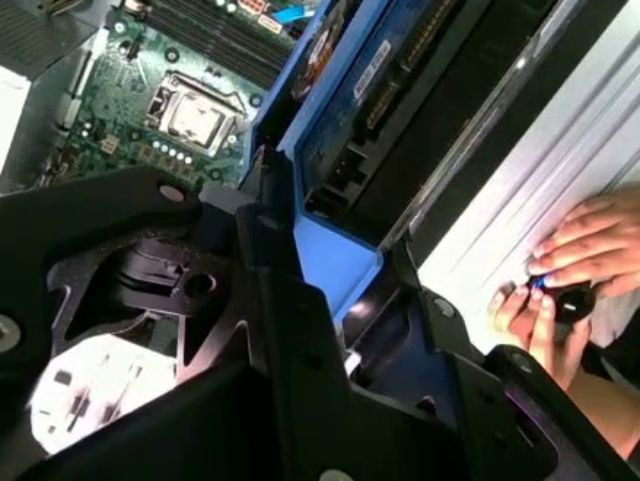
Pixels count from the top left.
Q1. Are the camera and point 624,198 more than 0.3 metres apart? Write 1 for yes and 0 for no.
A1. 1

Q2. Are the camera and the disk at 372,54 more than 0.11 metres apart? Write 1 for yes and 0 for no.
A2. 1

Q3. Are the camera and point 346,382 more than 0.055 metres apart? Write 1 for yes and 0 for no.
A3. 1

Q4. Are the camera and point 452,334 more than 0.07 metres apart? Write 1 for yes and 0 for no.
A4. 1

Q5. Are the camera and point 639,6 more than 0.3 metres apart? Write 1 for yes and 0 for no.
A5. 1

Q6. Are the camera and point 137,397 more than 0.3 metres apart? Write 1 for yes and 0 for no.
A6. 1

